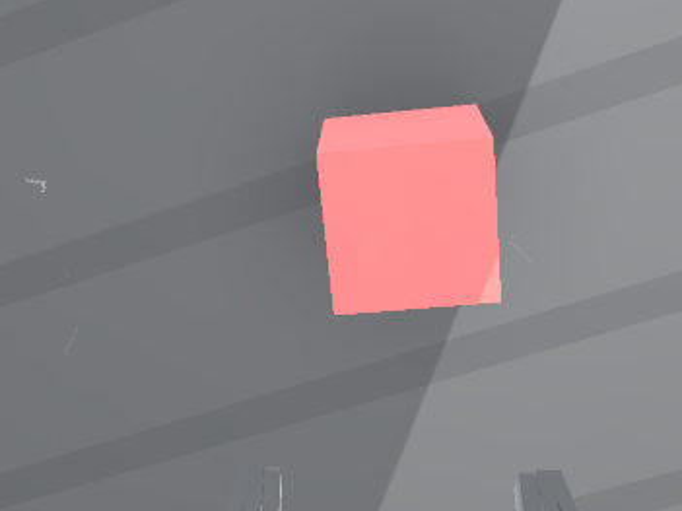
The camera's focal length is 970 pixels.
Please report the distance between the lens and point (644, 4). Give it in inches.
The camera is 9.3 inches from point (644, 4).
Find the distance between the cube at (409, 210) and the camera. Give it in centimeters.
Looks like 21.6 centimeters.
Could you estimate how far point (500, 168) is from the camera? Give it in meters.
It's 0.252 meters away.
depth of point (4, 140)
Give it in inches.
That's 10.0 inches.
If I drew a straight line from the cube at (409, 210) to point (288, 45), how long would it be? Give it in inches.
I get 2.3 inches.
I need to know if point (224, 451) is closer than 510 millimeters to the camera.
Yep.
